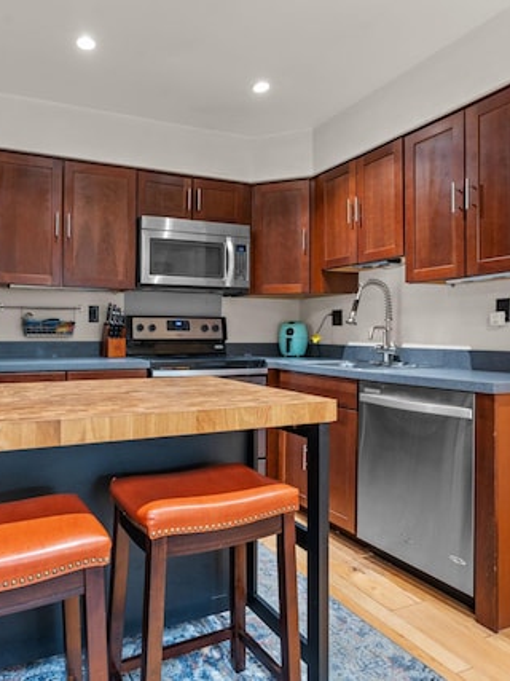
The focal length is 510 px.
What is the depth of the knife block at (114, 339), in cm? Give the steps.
Edge pixels: (114, 324), (114, 358)
True size: about 22.2 cm
Size in the image = 358 - 324 = 34 px
Distance = focal length * true size / size in the image = 510 * 22.2 / 34 = 333.0 cm
